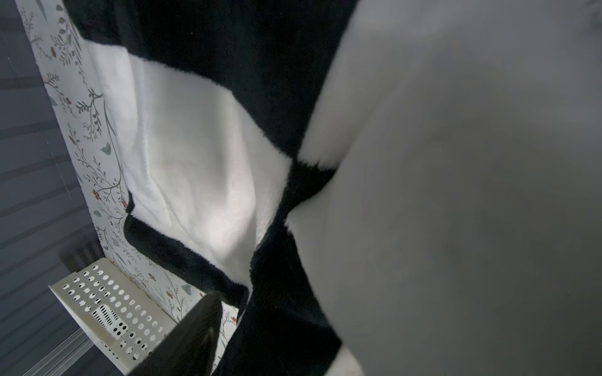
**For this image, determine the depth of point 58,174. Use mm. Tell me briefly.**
Point 58,174 sits about 310mm away.

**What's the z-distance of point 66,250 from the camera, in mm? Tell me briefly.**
About 396mm.

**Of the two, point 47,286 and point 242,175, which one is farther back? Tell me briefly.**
Probably point 47,286.

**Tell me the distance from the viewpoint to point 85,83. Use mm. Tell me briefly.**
The depth is 194mm.

